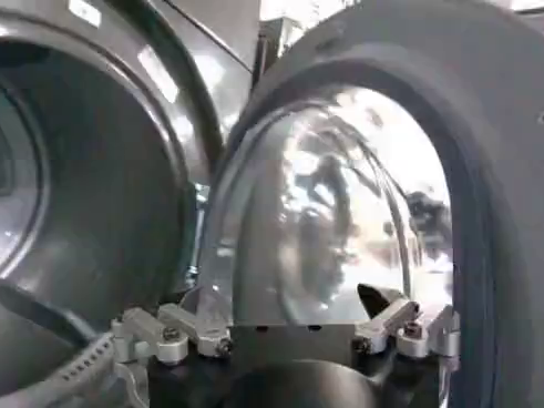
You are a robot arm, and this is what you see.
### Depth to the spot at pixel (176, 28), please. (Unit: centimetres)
48.9 centimetres from the camera.

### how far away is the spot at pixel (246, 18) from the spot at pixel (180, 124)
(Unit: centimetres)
Somewhere around 23.0 centimetres.

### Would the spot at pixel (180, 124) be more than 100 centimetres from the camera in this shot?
no

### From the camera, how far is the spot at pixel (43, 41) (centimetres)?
I'd say 37.2 centimetres.

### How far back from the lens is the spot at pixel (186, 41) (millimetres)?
509 millimetres or so.

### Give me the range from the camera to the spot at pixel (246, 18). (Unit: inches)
Approximately 24.4 inches.

